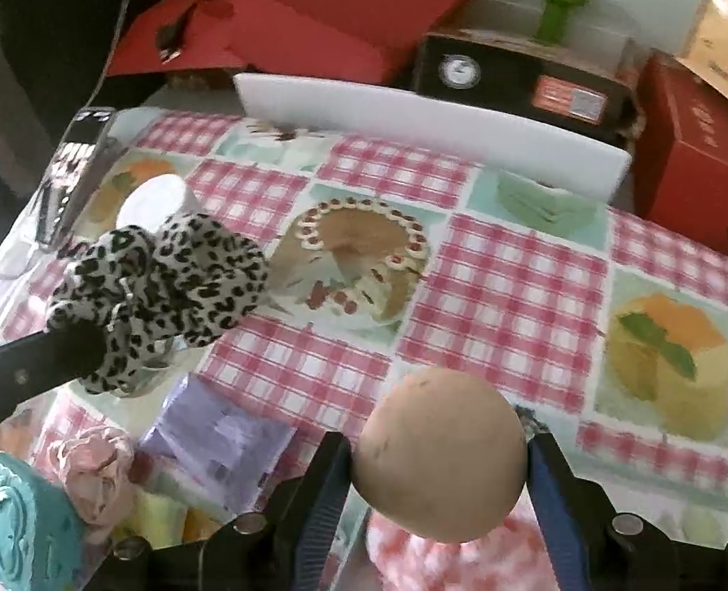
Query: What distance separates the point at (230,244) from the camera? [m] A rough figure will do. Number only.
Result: 0.16
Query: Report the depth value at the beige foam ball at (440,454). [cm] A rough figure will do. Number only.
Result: 10
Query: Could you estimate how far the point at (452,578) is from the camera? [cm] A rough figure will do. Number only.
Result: 16
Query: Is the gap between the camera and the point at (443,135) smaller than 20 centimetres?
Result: no
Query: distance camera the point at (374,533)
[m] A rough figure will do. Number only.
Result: 0.18
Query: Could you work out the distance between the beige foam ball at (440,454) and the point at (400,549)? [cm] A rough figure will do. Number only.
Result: 11
